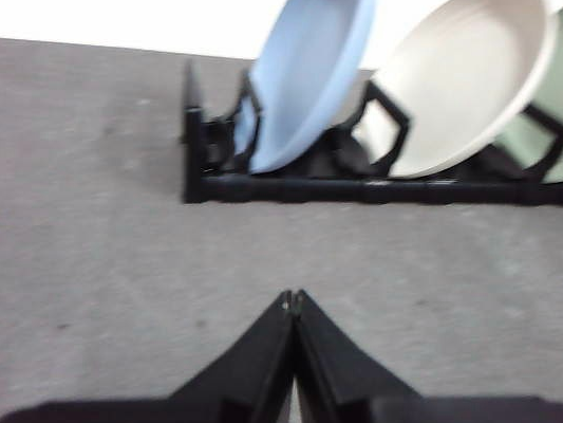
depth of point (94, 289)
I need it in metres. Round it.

Roughly 0.29 metres from the viewpoint.

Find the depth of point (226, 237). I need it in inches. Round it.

Depth: 14 inches.

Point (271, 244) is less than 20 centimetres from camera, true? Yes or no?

no

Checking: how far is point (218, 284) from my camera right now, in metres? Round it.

I'd estimate 0.31 metres.

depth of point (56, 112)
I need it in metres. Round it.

About 0.48 metres.

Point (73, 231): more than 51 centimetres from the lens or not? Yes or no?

no

